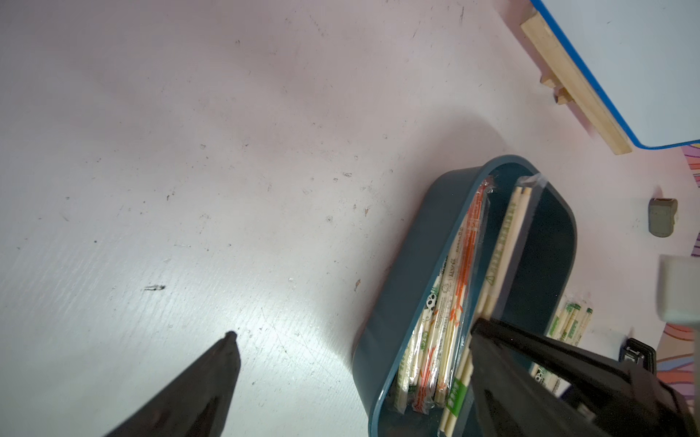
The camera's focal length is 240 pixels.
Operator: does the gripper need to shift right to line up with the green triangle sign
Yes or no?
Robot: yes
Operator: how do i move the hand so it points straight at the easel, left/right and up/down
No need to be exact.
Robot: 225 millimeters right, 89 millimeters up
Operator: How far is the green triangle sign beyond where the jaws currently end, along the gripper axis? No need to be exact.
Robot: 89 millimeters
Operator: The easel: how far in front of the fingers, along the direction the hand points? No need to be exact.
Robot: 216 millimeters
